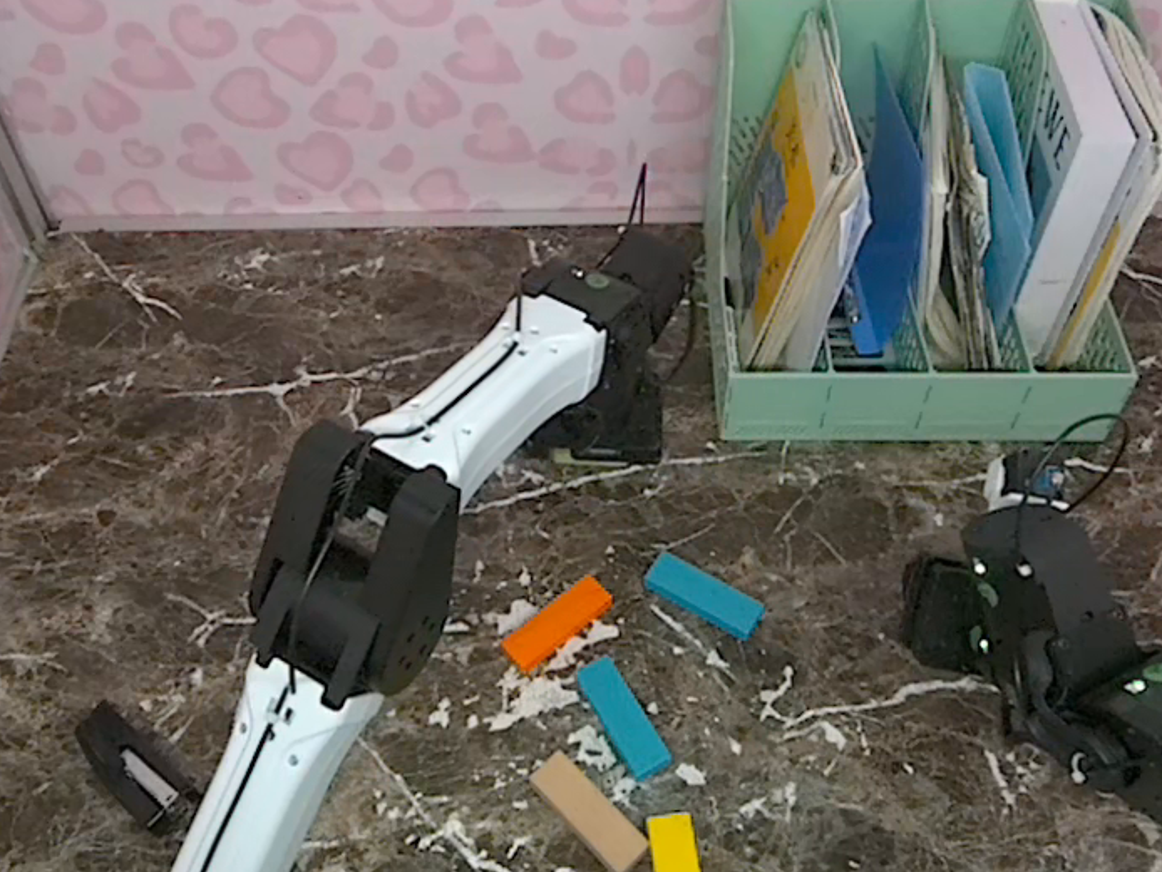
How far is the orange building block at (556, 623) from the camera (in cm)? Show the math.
Edges: (509, 660), (604, 586)
Actual span ≈ 9.2 cm
Span in the image = √((604 − 509)² + (660 − 586)²) = 120 px
Focal length ≈ 1250 px
Depth = focal length × actual span ÷ span in the image = 1250 × 9.2 ÷ 120 = 95.8 cm
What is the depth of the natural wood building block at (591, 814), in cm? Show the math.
Edges: (542, 765), (640, 863)
Actual span ≈ 9.3 cm
Span in the image = √((640 − 542)² + (863 − 765)²) = 139 px
Depth = focal length × actual span ÷ span in the image = 1250 × 9.3 ÷ 139 = 83.6 cm
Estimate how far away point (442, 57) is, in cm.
113.5
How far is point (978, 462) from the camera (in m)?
1.052
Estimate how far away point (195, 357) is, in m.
1.138
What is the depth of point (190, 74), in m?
1.147
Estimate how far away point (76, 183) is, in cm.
124.3
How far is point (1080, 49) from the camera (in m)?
0.984
